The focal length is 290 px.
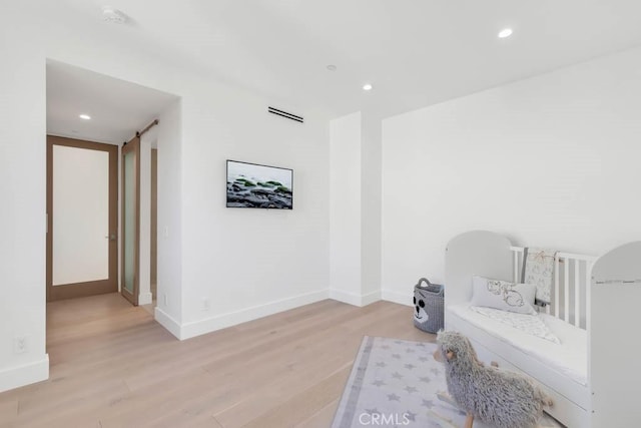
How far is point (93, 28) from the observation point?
84.6 inches

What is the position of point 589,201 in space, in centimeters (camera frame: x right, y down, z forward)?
(236, -11, 251)

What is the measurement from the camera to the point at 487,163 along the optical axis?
3168mm

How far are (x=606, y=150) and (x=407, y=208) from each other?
6.38ft

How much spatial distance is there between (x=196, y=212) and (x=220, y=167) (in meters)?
0.54

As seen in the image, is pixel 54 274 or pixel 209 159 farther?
pixel 54 274

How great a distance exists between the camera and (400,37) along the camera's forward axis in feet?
7.38

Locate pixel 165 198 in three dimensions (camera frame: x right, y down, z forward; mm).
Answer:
(-1674, -163, 3100)

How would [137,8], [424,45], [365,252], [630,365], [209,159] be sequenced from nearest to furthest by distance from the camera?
[630,365] → [137,8] → [424,45] → [209,159] → [365,252]

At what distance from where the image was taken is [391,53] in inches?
97.5

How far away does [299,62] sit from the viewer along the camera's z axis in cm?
263

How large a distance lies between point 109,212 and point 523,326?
537cm

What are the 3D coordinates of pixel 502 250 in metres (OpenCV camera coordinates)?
(1.77, 0.35, 2.79)

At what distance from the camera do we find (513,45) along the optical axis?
232 cm

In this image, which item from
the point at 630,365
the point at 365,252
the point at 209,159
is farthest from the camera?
the point at 365,252

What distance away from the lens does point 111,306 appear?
12.4 feet

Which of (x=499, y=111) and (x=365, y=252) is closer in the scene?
(x=499, y=111)

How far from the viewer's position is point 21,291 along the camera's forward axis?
1998 millimetres

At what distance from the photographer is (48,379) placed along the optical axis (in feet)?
6.77

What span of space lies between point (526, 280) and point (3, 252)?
4.08 meters

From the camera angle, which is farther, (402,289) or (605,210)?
(402,289)

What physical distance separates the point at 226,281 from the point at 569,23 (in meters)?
3.62

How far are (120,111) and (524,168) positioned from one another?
4338 mm
